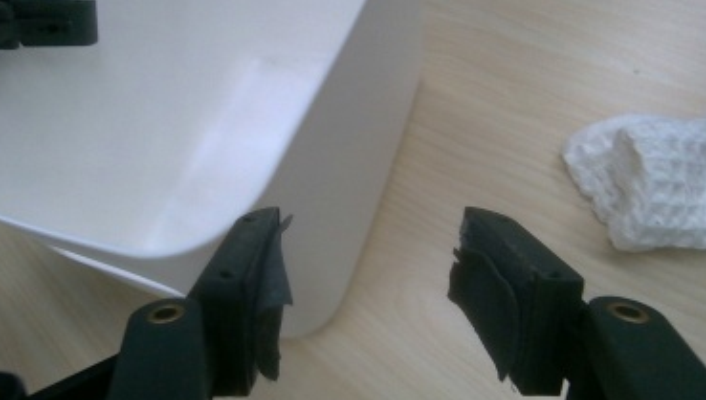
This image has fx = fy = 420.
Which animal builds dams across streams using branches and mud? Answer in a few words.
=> The beaver
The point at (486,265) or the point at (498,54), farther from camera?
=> point at (498,54)
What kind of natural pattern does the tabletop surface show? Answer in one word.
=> Woodgrain
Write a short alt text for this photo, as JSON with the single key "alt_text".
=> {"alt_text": "Open gripper jaws above a table, with a container on the left and a cloth on the right"}
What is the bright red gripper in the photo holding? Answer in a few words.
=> The gripper is black, and holds nothing.
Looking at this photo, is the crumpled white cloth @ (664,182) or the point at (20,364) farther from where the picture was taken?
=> point at (20,364)
